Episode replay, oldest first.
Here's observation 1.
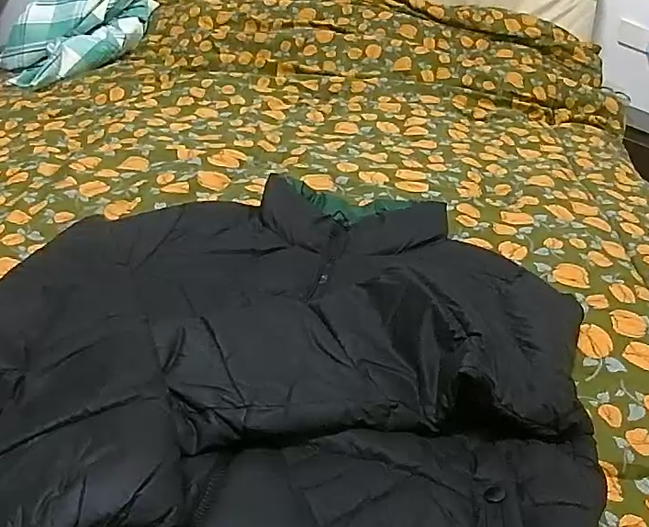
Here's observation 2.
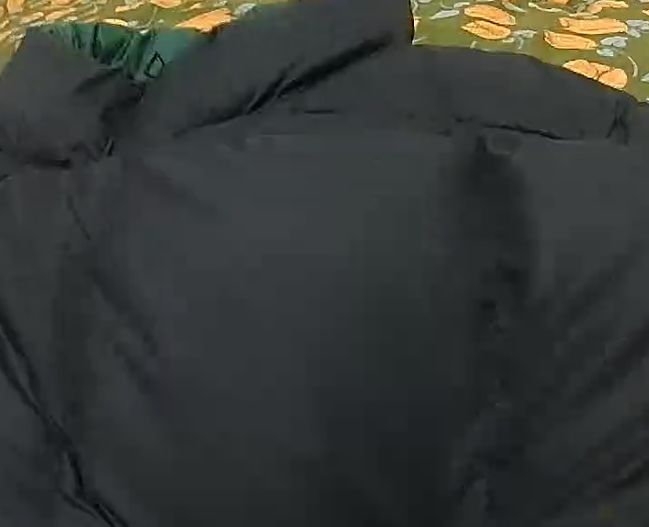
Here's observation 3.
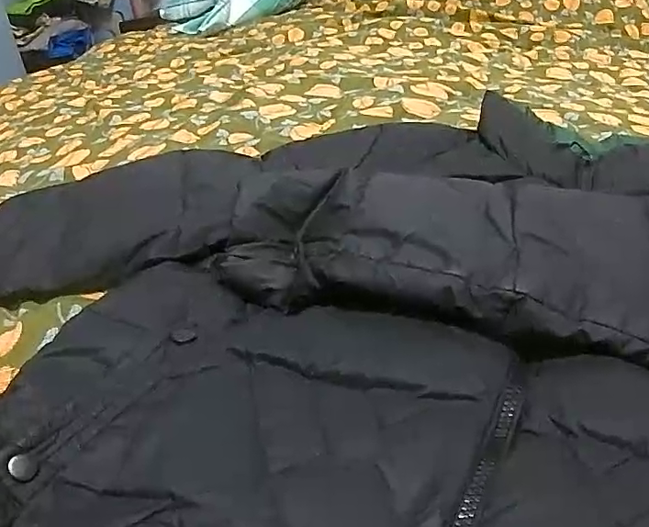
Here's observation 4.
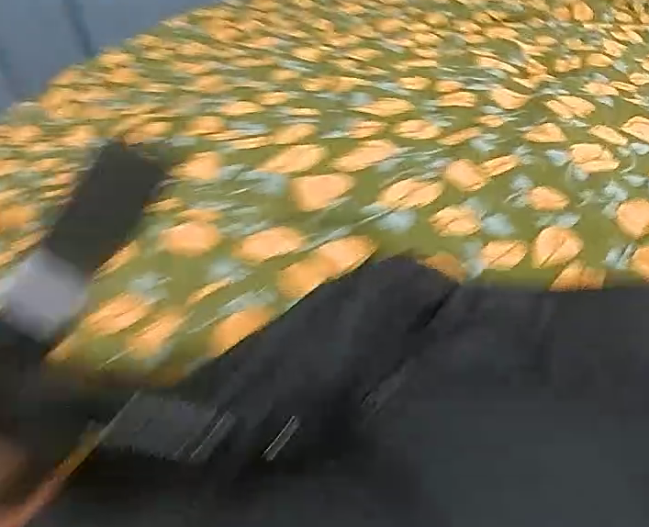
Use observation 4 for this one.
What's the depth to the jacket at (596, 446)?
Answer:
17.9 cm.
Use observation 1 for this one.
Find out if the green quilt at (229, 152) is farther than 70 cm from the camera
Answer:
Yes.
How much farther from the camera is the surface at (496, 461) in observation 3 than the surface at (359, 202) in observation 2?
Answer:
6.1 cm.
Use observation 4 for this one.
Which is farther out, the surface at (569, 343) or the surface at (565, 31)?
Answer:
The surface at (565, 31).
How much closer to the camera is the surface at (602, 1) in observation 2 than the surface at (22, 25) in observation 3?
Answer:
139.0 cm.
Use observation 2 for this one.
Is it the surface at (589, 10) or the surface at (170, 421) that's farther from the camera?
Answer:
The surface at (589, 10).
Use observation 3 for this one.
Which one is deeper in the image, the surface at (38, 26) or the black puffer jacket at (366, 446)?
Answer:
The surface at (38, 26).
